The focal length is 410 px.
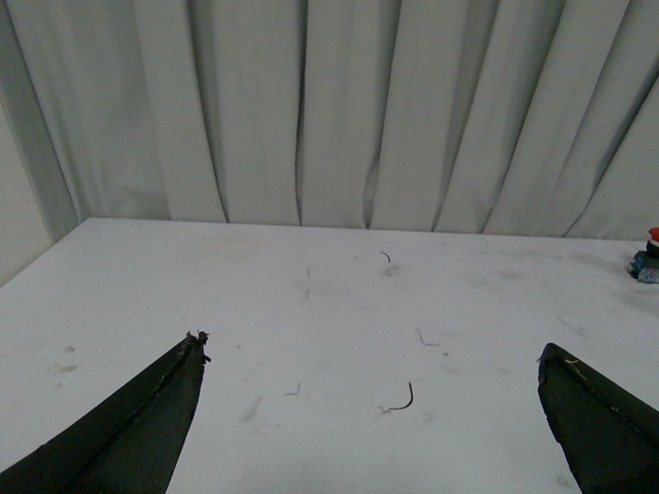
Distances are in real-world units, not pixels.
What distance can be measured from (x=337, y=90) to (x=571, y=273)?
1.432 feet

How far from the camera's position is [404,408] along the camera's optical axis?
39.4 centimetres

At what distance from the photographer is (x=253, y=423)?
372mm

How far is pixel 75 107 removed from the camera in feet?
1.915

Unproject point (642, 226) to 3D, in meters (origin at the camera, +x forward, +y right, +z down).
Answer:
(0.685, 0.525, -0.044)

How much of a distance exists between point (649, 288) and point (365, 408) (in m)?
0.475

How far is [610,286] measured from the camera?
58.5cm

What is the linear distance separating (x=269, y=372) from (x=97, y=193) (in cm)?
46.8

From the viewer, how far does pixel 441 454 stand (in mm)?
353

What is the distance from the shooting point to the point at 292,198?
2.178 ft

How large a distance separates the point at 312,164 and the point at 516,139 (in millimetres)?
305

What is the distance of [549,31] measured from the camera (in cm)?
52.5

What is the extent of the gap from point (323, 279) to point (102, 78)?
16.27 inches

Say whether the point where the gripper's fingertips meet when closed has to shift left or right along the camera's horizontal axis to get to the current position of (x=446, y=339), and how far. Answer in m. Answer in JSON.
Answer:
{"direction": "right", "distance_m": 0.127}

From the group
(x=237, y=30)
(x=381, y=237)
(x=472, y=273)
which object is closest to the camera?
(x=237, y=30)

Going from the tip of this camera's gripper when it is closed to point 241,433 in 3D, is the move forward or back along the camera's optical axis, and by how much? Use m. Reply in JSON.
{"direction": "forward", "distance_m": 0.262}

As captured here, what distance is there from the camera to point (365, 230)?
0.705m

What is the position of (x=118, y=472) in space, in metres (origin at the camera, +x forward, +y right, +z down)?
(0.067, -0.035, 0.036)

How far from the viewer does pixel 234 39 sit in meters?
0.523

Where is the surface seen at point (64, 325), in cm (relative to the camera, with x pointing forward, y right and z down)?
(47.6, -31.0, 8.5)

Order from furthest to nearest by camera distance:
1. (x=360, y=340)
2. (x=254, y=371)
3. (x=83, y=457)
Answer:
1. (x=360, y=340)
2. (x=254, y=371)
3. (x=83, y=457)

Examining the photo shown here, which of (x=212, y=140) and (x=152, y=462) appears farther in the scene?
(x=212, y=140)

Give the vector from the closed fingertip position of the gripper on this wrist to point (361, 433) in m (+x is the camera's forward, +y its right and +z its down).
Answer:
(0.266, 0.020, 0.141)

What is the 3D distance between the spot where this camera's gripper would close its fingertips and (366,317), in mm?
412

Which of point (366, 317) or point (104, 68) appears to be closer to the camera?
point (366, 317)

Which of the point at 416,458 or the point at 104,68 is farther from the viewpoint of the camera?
the point at 104,68

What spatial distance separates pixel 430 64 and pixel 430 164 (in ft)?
0.468
